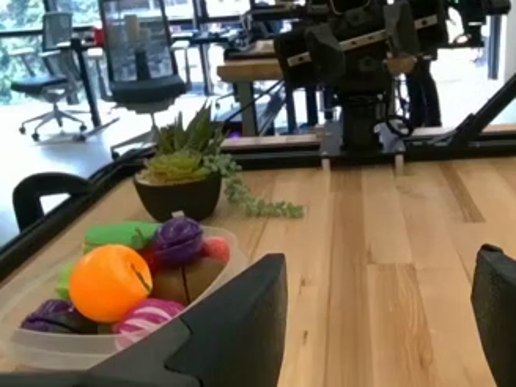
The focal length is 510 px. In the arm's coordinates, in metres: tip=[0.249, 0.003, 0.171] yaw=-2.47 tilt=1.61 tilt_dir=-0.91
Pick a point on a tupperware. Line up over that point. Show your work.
Tupperware: at (104, 309)
Spot straight below the gripper: below the image
Offset right in the image ≈ -0.166 m
Offset up in the image ≈ 0.199 m
Image right, in the arm's axes = (cos(yaw), sin(yaw)) = (cos(-2.47), sin(-2.47)) = (-0.783, -0.622)
Image up, in the arm's axes = (-sin(yaw), cos(yaw)) = (0.622, -0.783)
Move = offset right × image right + offset up × image up = -0.166 × (-0.783, -0.622) + 0.199 × (0.622, -0.783) = (0.254, -0.053) m
New position = tip + move = (0.249, 0.003) + (0.254, -0.053) = (0.503, -0.050) m
Length of the move = √(0.254² + (-0.053)²) = 0.259 m
Lined up before the move (within 0.02 m)? 0.259 ≥ 0.02, so no
